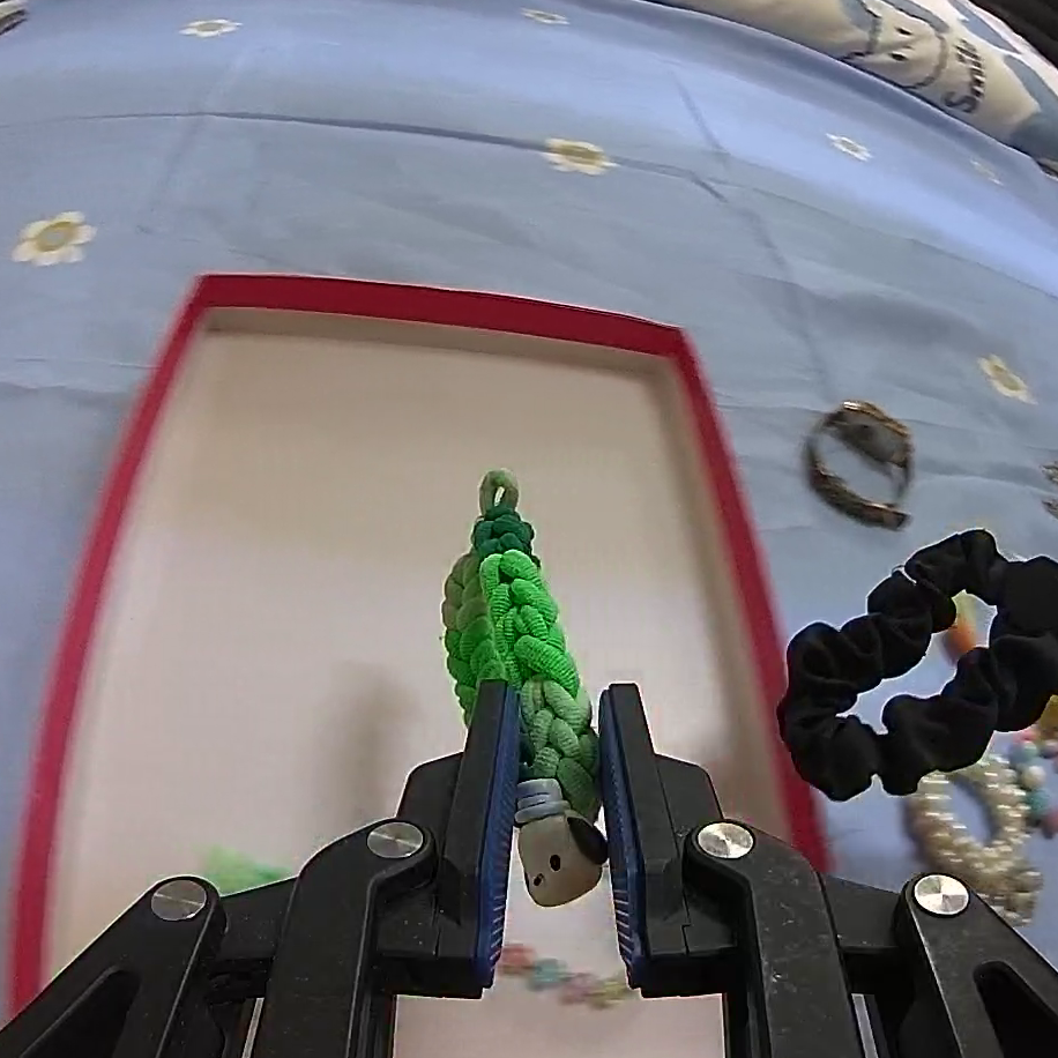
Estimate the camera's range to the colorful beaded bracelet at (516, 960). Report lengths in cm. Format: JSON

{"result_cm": 16.5}

